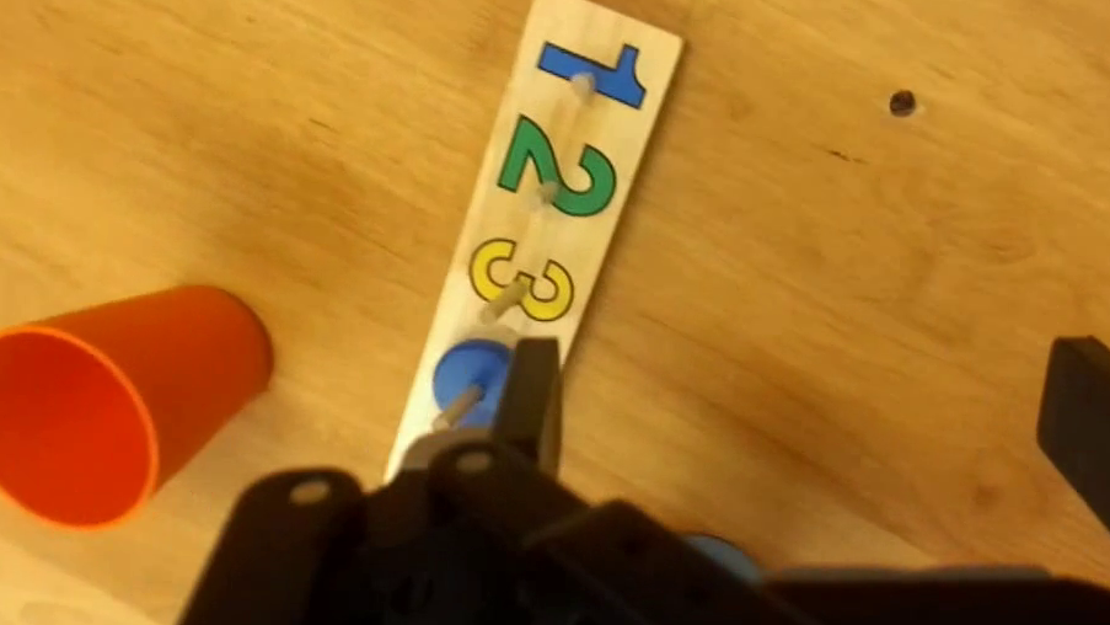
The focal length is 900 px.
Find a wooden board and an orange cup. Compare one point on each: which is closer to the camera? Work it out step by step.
Wooden board: pixel (598, 58), depth ~ 31.5 cm
Orange cup: pixel (68, 390), depth ~ 35.3 cm
Compare the depths: 31.5 < 35.3
Closer to the camera: wooden board
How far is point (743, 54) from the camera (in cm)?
31.2
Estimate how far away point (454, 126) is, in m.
0.34
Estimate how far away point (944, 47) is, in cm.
29.9
